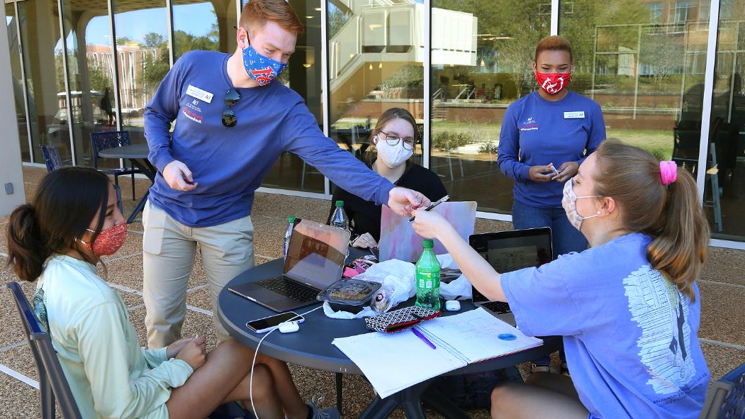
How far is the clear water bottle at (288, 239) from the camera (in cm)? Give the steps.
Edges: (292, 216), (283, 257)
Physical size across the line of sight ≈ 17.8 cm
Size in pixels = √((292 - 283)² + (257 - 216)²) = 42 px
Focal length ≈ 600 px
Depth = focal length · physical size / size in pixels = 600 · 17.8 / 42 = 254.3 cm
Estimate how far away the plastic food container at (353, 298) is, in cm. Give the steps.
Edges: (319, 293), (372, 299)
Physical size across the line of sight ≈ 18.4 cm
Size in pixels = √((372 - 319)² + (299 - 293)²) = 53 px
Depth = focal length · physical size / size in pixels = 600 · 18.4 / 53 = 208.3 cm
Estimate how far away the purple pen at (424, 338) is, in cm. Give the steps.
Edges: (412, 326), (434, 349)
Physical size across the line of sight ≈ 9.6 cm
Size in pixels = √((434 - 412)² + (349 - 326)²) = 32 px
Depth = focal length · physical size / size in pixels = 600 · 9.6 / 32 = 180.0 cm
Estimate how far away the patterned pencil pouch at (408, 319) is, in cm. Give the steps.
Edges: (369, 329), (439, 310)
Physical size across the line of sight ≈ 23.0 cm
Size in pixels = √((439 - 369)² + (329 - 310)²) = 73 px
Depth = focal length · physical size / size in pixels = 600 · 23.0 / 73 = 189.0 cm
